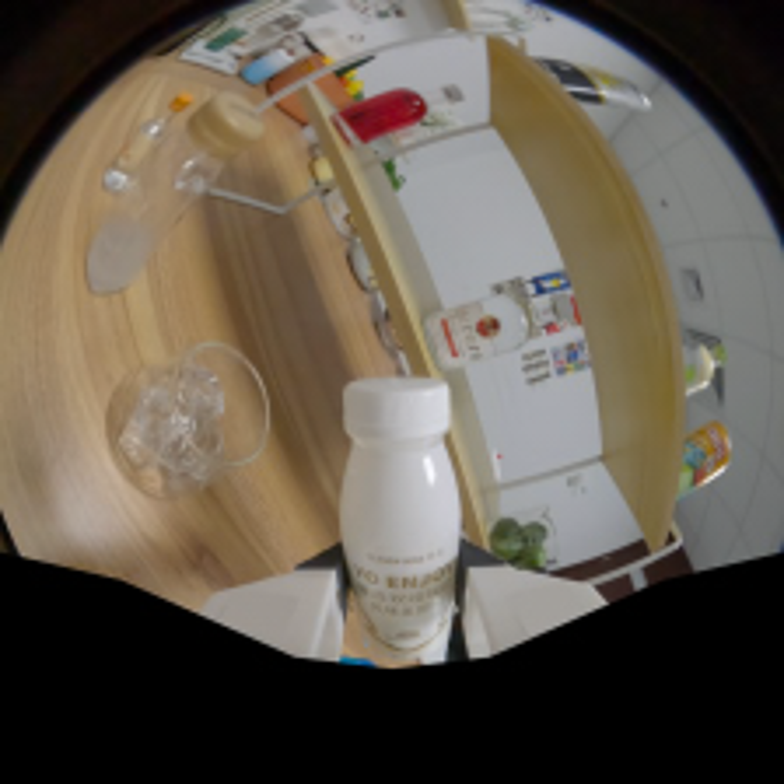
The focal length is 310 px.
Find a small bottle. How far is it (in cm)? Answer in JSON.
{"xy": [495, 323], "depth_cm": 17.1}
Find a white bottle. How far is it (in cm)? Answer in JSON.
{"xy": [397, 498], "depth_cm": 8.8}
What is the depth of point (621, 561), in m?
1.976
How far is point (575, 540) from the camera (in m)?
2.198
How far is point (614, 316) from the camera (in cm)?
21.0
